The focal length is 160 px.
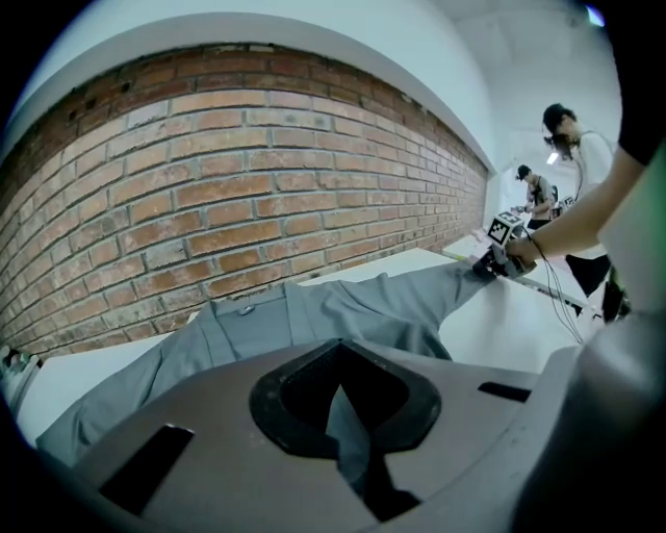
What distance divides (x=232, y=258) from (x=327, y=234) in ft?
0.917

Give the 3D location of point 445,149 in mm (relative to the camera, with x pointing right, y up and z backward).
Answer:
(680, 725, -731)

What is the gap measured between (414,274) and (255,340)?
16.04 inches

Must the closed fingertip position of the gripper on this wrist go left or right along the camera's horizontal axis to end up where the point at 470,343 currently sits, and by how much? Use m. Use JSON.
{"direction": "right", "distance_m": 0.208}

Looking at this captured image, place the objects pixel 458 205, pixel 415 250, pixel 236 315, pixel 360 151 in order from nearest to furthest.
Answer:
pixel 236 315 < pixel 360 151 < pixel 415 250 < pixel 458 205

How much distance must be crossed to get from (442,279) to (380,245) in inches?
11.95

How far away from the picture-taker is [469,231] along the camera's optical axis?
1.358 metres

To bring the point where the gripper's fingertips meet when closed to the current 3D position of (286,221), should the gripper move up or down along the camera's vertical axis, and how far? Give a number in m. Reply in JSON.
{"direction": "up", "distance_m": 0.172}

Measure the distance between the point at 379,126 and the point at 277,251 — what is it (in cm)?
57.2

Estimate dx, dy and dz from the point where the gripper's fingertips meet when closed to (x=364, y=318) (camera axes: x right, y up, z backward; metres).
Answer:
(0.040, -0.038, -0.150)

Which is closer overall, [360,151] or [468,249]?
[360,151]

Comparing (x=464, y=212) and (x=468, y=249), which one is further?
(x=464, y=212)

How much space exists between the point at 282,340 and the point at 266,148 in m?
0.430

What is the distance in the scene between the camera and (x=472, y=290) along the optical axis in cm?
31.3

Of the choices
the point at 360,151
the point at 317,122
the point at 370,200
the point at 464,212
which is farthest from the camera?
the point at 464,212

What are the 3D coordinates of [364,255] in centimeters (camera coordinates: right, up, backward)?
(10.7, 3.6, -59.8)

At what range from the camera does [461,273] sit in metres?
0.391

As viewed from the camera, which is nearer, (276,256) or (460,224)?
(276,256)

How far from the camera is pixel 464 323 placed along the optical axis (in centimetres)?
23.3

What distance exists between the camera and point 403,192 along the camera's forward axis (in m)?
0.618

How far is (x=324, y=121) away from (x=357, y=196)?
0.841 feet

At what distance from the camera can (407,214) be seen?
67.5 cm

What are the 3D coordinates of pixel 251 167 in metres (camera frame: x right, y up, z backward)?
(-0.206, 0.236, -0.314)

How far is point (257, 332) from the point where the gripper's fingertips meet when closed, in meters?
0.217

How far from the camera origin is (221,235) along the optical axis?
0.326 metres

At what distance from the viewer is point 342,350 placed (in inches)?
3.86

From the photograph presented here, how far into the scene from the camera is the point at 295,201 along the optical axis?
0.401 m
